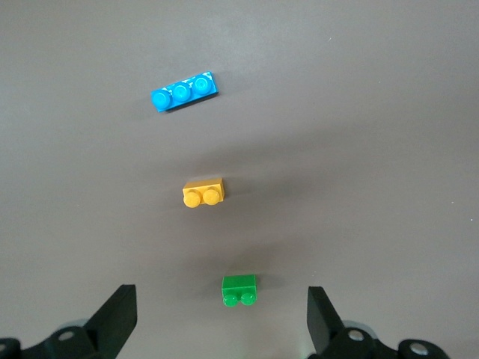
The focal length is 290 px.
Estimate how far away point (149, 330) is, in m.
0.607
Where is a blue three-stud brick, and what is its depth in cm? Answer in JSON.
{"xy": [182, 93], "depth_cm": 41.5}
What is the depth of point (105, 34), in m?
0.434
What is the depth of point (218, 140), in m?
0.485
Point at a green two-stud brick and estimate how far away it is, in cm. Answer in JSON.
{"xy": [238, 288], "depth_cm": 53.1}
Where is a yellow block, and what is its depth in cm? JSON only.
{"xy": [208, 191], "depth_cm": 46.3}
